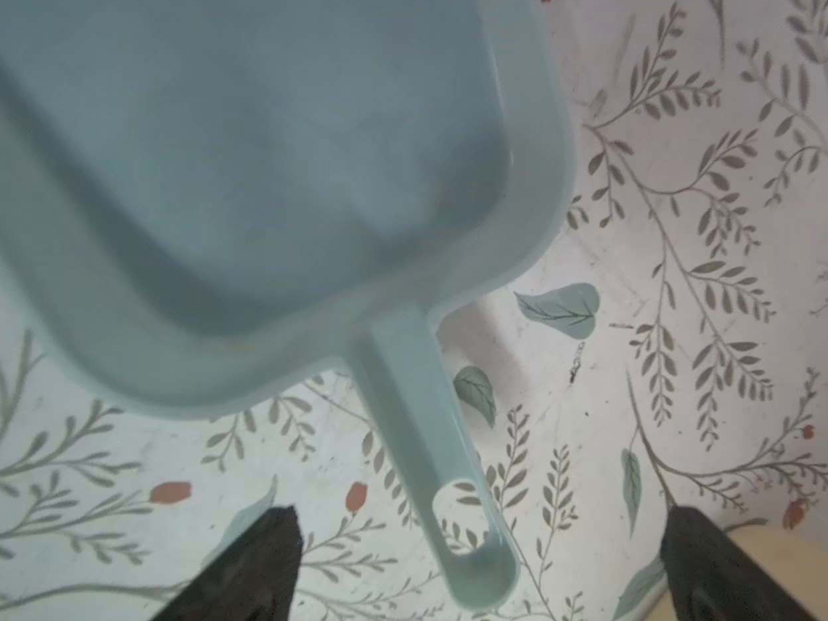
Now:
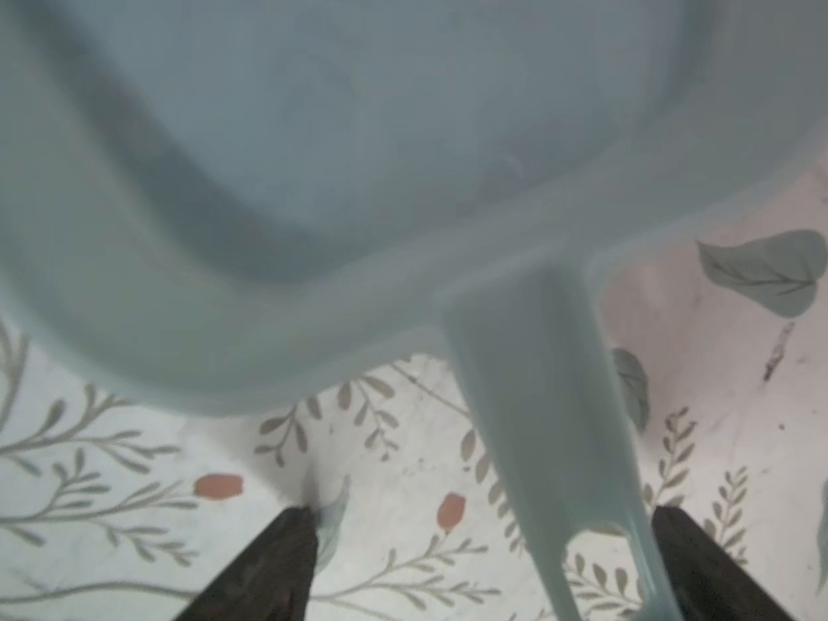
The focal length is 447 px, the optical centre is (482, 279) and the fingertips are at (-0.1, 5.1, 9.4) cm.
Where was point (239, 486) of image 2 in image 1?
[188, 491]
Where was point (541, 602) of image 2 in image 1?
[429, 565]
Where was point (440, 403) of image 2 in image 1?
[346, 413]
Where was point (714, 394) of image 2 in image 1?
[538, 394]
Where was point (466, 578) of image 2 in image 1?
[369, 551]
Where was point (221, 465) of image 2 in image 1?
[174, 475]
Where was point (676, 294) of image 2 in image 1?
[505, 327]
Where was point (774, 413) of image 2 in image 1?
[580, 405]
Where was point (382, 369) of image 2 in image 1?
[302, 390]
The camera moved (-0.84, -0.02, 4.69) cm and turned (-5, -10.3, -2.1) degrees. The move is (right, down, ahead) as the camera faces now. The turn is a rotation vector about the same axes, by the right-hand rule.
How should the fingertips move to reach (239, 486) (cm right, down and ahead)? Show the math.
In image 1: (188, 491)
Lens distortion: small
Corrected for the turn = (188, 491) rotated by (5, 10.3, 2.1) degrees = (294, 420)
Shift in y = 420 - 486 = -66 px
Pixels from centre = 420 - 279 = 141 px
Depth = (focal length · move down - pixels from centre · move ahead) / shift = (447 · (-0.02) - 141 · 4.69) / (-66) = (-8.94 - 661.29) / (-66) = -670.23 / (-66) = 10.2 cm
Right of the camera ≈ -5.5 cm
Down from the camera ≈ 4.4 cm
From the fingertips = (right, down, depth) - fingertips = (-5.5, 4.4, 10.2) - (-0.1, 5.1, 9.4) = (-5.4, -0.7, 0.8) cm
Between the fingers? no
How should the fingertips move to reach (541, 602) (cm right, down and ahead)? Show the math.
In image 1: (429, 565)
Lens distortion: small
Corrected for the turn = (429, 565) rotated by (5, 10.3, 2.1) degrees = (501, 511)
Shift in y = 511 - 602 = -91 px
Pixels from centre = 511 - 279 = 232 px
Depth = (focal length · move down - pixels from centre · move ahead) / shift = (447 · (-0.02) - 232 · 4.69) / (-91) = (-8.94 - 1088.08) / (-91) = -1097.02 / (-91) = 12.1 cm
Right of the camera ≈ 1.6 cm
Down from the camera ≈ 8.2 cm
From the fingertips = (right, down, depth) - fingertips = (1.6, 8.2, 12.1) - (-0.1, 5.1, 9.4) = (1.7, 3.1, 2.7) cm
Between the fingers? no
